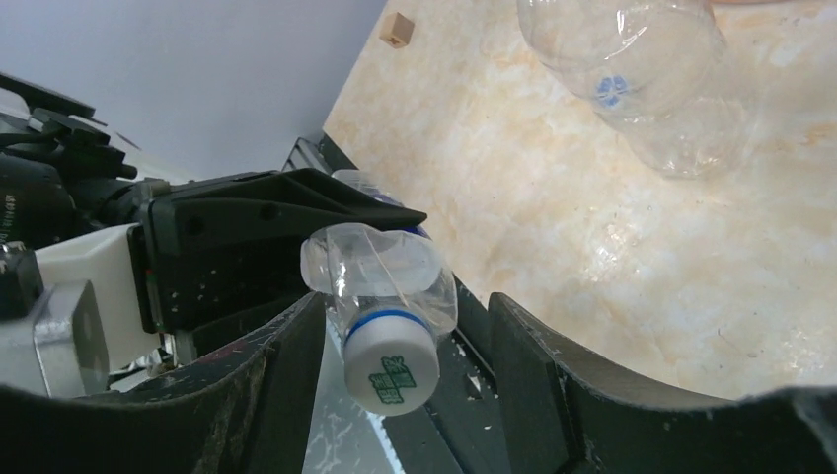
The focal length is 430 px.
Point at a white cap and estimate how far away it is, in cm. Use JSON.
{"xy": [391, 357], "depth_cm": 13.0}
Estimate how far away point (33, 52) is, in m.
0.544
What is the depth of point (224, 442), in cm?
6.6
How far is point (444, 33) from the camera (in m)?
0.511
